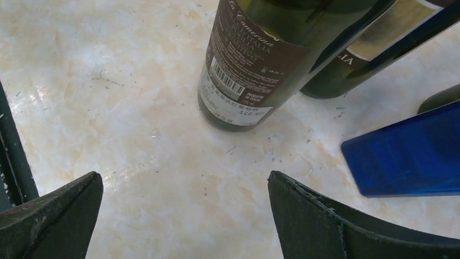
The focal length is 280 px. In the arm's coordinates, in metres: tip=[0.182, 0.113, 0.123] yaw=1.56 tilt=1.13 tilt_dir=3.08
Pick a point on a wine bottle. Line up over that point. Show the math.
Wine bottle: at (452, 94)
Spot straight below the gripper: (174, 194)
Error right in the picture ~ 0.263 m
Error up in the picture ~ 0.093 m
Picture right, in the arm's axes = (cos(yaw), sin(yaw)) = (cos(1.56), sin(1.56)) = (0.011, 1.000)
Picture up, in the arm's axes = (-sin(yaw), cos(yaw)) = (-1.000, 0.011)
Move = error right * picture right + error up * picture up = 0.263 * (0.011, 1.000) + 0.093 * (-1.000, 0.011) = (-0.090, 0.264) m
Goal = tip + move = (0.182, 0.113) + (-0.090, 0.264) = (0.092, 0.377) m
Length of the move = sqrt((-0.090)**2 + 0.264**2) = 0.279 m
Lined up to begin with (within 0.02 m)? 0.279 >= 0.02, so no
